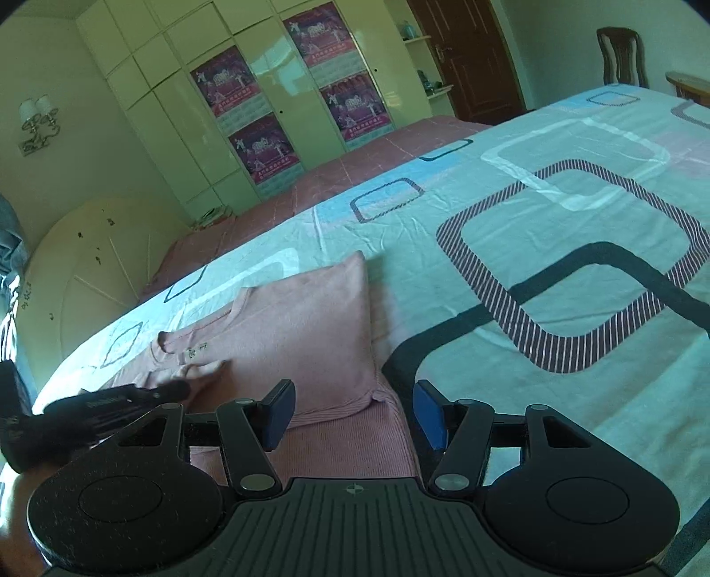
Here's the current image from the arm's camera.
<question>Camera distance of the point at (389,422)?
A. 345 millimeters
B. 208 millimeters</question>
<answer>B</answer>
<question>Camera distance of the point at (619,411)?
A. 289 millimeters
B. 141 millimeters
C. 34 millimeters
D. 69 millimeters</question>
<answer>B</answer>
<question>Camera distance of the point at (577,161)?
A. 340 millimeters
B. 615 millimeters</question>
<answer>A</answer>
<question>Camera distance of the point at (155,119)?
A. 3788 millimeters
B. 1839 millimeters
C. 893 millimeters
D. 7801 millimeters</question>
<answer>B</answer>
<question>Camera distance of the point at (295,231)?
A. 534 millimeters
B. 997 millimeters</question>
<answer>A</answer>
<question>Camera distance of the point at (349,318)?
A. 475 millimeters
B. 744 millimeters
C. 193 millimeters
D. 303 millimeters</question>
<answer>D</answer>
